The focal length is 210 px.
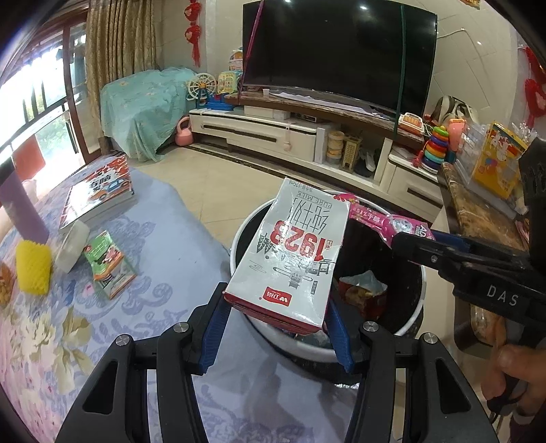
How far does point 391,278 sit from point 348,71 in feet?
3.743

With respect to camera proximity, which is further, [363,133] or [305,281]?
[363,133]

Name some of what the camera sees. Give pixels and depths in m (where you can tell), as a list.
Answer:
- black trash bin (421,300): 0.151 m
- green snack packet (109,266): 0.157 m
- yellow sponge (33,269)
- floral-clothed table (102,341)
- book (99,198): 0.233 m
- TV cabinet (290,133): 1.039 m

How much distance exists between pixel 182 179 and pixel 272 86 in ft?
2.693

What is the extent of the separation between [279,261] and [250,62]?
4.758 ft

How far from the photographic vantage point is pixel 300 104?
0.947 meters

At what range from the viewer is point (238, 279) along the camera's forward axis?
0.089 m

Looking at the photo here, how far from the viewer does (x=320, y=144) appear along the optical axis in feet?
3.285

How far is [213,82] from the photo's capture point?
4.160ft

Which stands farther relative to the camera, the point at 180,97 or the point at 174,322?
the point at 180,97

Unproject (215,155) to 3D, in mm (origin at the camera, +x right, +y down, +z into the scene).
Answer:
(-435, -567, 1393)

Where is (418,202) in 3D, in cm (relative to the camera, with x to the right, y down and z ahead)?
(72.8, -16.3, 89.2)

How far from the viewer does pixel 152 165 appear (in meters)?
1.336

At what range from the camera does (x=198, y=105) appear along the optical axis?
1363 millimetres

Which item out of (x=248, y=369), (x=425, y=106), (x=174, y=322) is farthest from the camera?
(x=425, y=106)

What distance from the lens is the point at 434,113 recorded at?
2.624 feet

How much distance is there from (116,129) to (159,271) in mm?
1891

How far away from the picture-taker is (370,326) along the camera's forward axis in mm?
72
